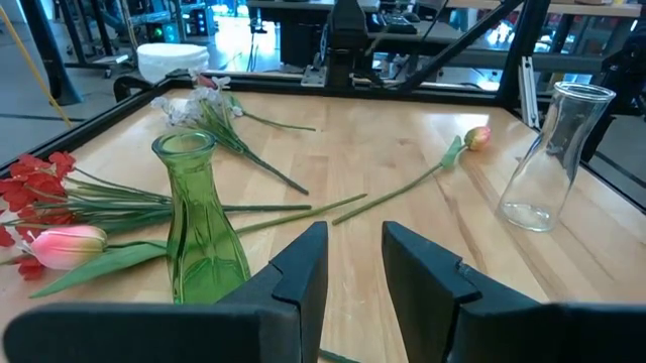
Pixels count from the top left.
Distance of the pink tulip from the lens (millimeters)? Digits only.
245

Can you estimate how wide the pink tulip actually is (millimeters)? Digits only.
32

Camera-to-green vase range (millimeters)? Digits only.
209

